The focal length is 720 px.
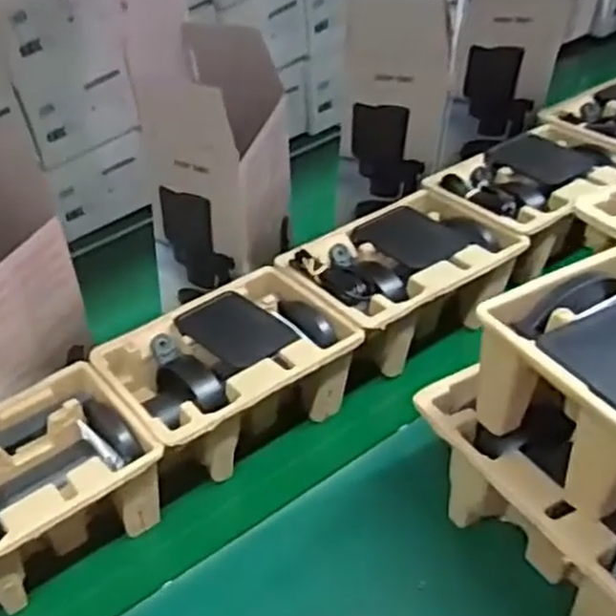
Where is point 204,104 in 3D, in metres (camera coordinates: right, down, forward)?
(-0.099, -0.186, 0.683)

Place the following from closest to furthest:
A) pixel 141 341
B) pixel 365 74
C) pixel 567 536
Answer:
pixel 567 536 → pixel 141 341 → pixel 365 74

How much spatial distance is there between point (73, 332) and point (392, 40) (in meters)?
0.481

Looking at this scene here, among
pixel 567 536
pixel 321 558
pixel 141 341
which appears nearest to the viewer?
pixel 567 536

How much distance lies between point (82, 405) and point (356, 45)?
20.48 inches

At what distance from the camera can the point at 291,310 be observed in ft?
2.425

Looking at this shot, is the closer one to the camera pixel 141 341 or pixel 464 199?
pixel 141 341

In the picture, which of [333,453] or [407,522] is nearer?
[407,522]

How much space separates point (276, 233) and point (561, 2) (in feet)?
1.523

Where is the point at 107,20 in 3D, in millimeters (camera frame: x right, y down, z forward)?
(-246, -345, 878)

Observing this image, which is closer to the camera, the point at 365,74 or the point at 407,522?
the point at 407,522

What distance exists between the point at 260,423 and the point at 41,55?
510 millimetres

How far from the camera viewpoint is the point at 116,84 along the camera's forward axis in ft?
3.035

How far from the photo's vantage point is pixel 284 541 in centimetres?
61.4

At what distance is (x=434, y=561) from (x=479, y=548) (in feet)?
0.133

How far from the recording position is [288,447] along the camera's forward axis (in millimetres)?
722

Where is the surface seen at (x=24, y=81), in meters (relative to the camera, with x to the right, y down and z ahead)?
(-0.338, -0.268, 0.838)

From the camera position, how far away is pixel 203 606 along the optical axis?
570 mm

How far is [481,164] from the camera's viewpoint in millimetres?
932

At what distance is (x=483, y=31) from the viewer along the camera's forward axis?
102.2cm

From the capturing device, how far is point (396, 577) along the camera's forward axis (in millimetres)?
608

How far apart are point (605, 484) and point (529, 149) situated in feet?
1.823

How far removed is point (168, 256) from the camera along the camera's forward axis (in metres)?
0.817
